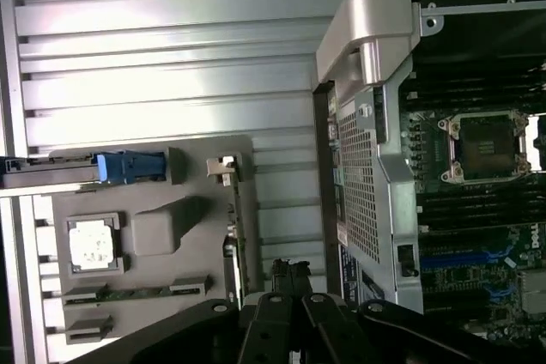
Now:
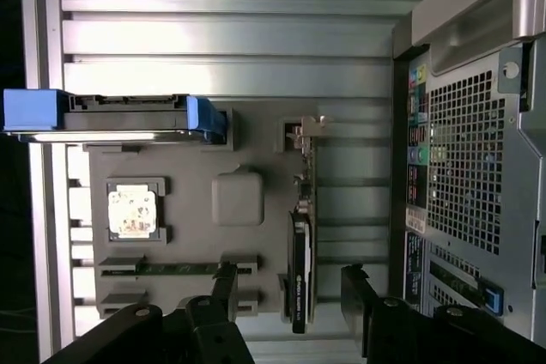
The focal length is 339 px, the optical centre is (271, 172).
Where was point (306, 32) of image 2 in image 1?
[236, 74]
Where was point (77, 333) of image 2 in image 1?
[50, 359]
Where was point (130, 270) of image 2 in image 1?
[91, 298]
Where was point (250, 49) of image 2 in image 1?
[187, 93]
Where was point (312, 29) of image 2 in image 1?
[240, 72]
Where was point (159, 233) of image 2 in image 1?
[117, 263]
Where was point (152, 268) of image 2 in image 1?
[112, 294]
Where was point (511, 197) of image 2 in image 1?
[380, 215]
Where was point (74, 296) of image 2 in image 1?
[46, 325]
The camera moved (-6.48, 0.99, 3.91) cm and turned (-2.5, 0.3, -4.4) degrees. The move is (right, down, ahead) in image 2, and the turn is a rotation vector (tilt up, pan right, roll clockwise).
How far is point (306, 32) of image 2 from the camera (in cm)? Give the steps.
In image 1: (236, 74)
Lens distortion: small
With the camera's turn undone = (236, 74) rotated by (2.5, -0.3, 4.4) degrees = (242, 55)
Disparity in x = 242 - 306 = -64 px
Pixels from centre = 242 - 271 = -29 px
Depth = (focal length * move right - pixels from centre * move ahead) / disparity = (339 * (-6.48) - (-29) * 3.91) / (-64) = (-2196.72 - (-113.39)) / (-64) = -2083.33 / (-64) = 32.6 cm
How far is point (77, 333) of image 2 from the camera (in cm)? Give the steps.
In image 1: (50, 359)
Lens distortion: small
With the camera's turn undone = (50, 359) rotated by (2.5, -0.3, 4.4) degrees = (39, 324)
Disparity in x = 39 - 77 = -38 px
Pixels from centre = 39 - 271 = -232 px
Depth = (focal length * move right - pixels from centre * move ahead) / disparity = (339 * (-6.48) - (-232) * 3.91) / (-38) = (-2196.72 - (-907.12)) / (-38) = -1289.6 / (-38) = 33.9 cm
